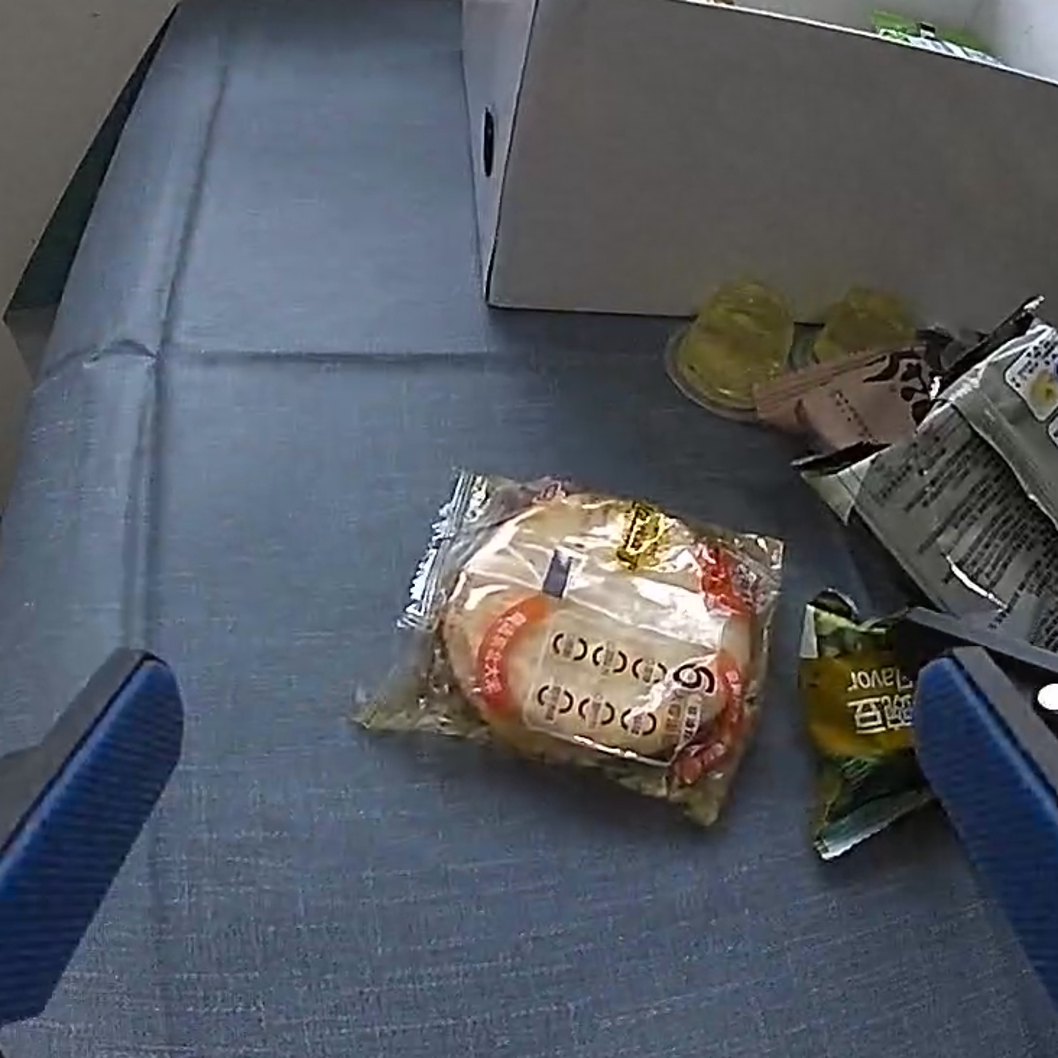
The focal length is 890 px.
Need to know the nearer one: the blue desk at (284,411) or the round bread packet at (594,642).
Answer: round bread packet
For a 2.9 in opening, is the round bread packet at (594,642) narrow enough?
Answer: no
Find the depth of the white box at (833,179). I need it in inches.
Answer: 10.9
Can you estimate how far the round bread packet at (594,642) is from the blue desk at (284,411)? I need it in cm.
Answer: 11.8
